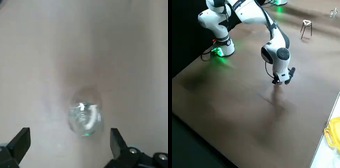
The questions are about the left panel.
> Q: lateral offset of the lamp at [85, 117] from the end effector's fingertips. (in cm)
Estimate: 2.3 centimetres to the right.
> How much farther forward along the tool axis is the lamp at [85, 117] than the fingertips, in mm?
Approximately 184 millimetres.
